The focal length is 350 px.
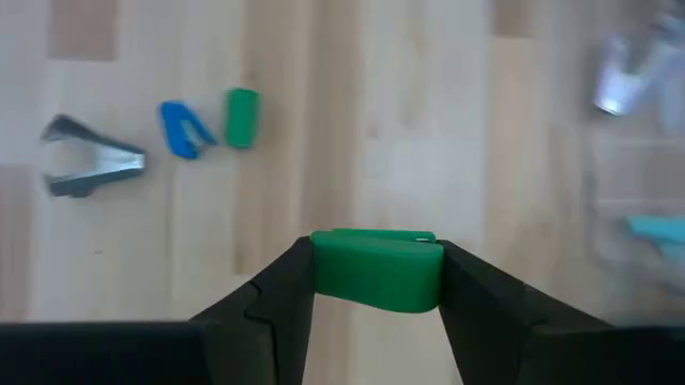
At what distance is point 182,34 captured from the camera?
0.244 meters

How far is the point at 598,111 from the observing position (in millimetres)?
254

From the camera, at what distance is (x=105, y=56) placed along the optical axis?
0.241m

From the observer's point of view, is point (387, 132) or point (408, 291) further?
point (387, 132)

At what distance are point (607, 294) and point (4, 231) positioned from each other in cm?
42.6

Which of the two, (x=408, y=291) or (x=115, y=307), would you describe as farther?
(x=115, y=307)

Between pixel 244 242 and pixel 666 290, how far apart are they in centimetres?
30.8

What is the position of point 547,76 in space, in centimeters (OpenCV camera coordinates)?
(15.0, -8.7, 25.4)

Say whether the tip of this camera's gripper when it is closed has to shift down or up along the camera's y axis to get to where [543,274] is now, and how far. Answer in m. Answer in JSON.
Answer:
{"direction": "down", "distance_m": 0.039}

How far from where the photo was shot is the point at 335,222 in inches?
9.61

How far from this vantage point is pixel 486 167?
250 mm

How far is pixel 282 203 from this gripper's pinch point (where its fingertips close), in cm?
14.5

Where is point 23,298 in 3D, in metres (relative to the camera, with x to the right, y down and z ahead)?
(-0.217, 0.070, 0.233)

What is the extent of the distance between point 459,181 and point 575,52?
0.428 ft

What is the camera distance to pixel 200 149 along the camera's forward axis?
0.236 m

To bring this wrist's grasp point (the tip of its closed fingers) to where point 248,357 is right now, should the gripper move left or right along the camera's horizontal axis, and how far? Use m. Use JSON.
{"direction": "left", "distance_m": 0.024}

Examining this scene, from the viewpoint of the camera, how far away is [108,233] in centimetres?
23.7

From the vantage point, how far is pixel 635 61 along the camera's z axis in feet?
0.788

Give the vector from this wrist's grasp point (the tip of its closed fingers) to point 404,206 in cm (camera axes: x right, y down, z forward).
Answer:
(3.2, -1.0, 13.7)

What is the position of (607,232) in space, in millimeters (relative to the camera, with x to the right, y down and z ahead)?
(193, 28, 252)

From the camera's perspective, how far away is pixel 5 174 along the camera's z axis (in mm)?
235

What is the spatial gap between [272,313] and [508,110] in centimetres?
24.6

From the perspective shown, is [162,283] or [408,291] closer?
[408,291]

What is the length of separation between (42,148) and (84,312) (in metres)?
0.117
